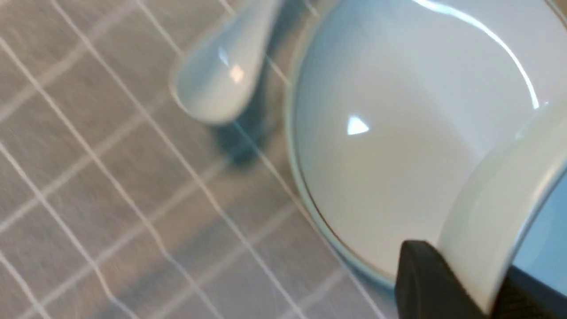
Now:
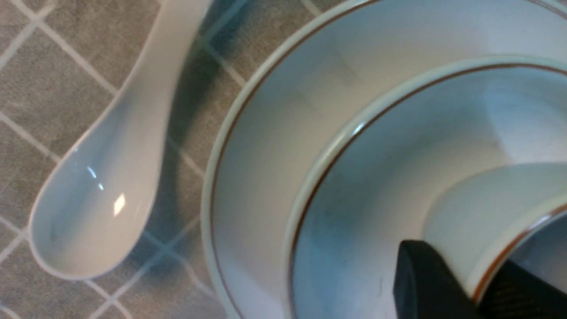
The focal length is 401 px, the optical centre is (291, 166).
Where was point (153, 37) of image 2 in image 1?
out of view
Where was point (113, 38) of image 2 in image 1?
out of view
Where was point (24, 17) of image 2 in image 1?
out of view
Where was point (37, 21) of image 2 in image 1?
out of view
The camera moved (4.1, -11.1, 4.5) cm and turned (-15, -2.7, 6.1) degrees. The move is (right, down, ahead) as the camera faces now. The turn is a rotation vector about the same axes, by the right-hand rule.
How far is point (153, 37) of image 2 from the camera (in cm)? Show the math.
Match in image 1: out of view, so can't triangulate
Estimated depth ~ 15.1 cm
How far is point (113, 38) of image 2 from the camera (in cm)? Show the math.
Match in image 1: out of view, so can't triangulate
Estimated depth ~ 15.2 cm
